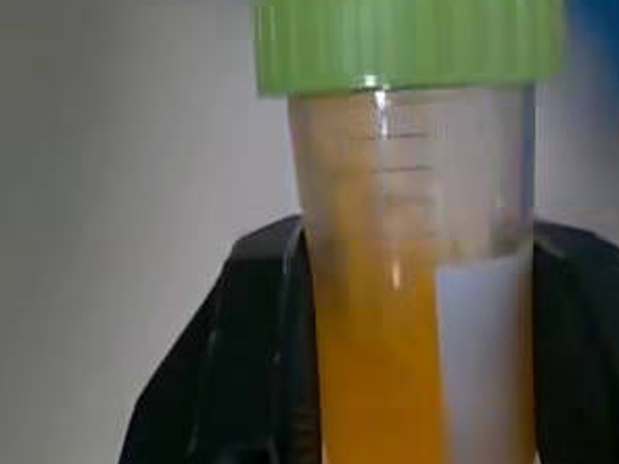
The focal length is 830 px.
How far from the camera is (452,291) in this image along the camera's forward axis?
0.273 feet

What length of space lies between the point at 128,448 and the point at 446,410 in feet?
0.11

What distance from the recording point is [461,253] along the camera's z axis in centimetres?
8.3

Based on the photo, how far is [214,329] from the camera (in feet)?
0.25

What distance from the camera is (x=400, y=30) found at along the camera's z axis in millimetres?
75

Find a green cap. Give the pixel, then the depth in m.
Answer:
(410, 21), 0.075 m

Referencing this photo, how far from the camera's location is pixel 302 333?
7.9 centimetres

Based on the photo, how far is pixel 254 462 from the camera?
6.4 centimetres

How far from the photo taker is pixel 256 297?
0.08m

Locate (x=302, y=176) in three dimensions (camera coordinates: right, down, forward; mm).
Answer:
(-1, -6, 90)

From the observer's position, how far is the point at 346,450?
8.8 centimetres

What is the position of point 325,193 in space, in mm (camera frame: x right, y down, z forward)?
(2, -4, 86)

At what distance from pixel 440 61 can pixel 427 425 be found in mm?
37

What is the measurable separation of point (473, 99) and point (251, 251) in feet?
0.09

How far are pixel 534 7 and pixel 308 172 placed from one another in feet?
0.09
